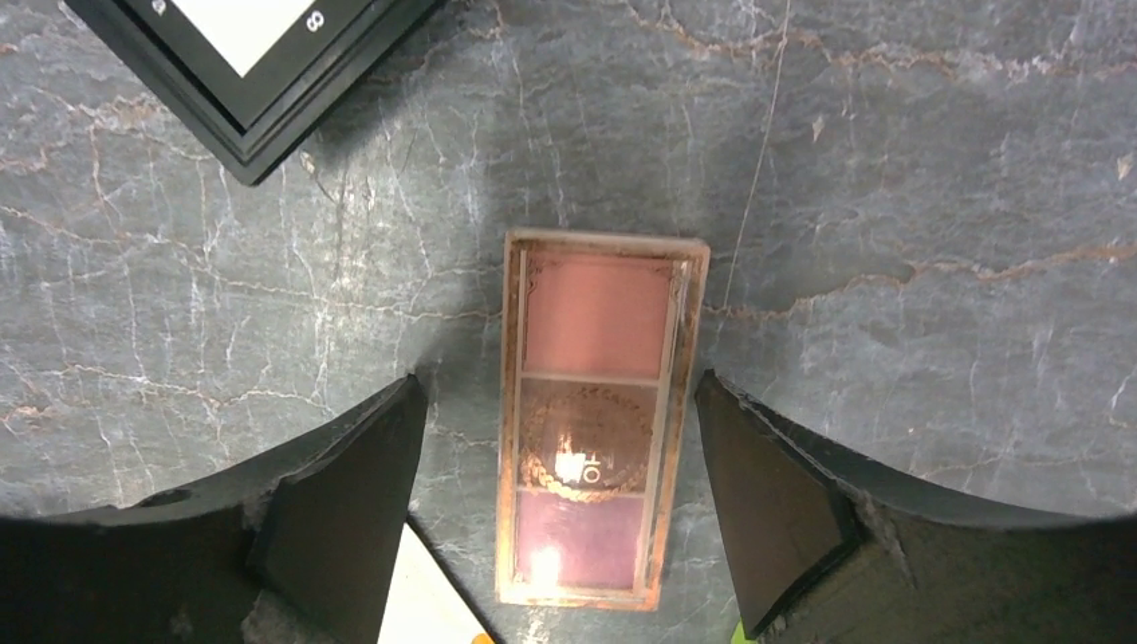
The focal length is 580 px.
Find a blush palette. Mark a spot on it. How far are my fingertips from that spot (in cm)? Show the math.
Where the fingertips would meet: pixel (559, 389), depth ~ 15.0 cm
Blush palette: pixel (600, 419), depth ~ 15.4 cm
Forward = object depth - fingertip depth = 15.4 - 15.0 = 0.4 cm
Right of the fingertips ~ 1.1 cm
Down from the fingertips ~ 0.9 cm
Total distance = sqrt(forward**2 + right**2 + down**2) = sqrt(0.4**2 + 1.1**2 + 0.9**2) = 1.5 cm
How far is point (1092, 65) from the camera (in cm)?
12.7
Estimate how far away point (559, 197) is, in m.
0.138
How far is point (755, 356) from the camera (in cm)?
14.9
